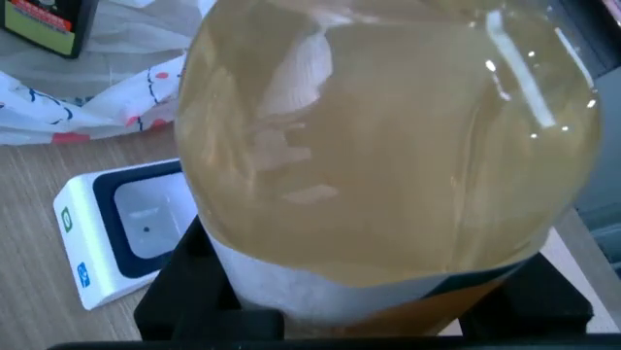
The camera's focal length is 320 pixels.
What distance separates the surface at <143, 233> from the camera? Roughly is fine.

8 in

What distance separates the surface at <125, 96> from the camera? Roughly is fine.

10 in

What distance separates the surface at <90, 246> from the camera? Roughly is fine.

8 in

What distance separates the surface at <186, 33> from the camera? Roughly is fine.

16 in

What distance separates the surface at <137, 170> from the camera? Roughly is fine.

9 in

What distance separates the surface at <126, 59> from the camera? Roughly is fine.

14 in

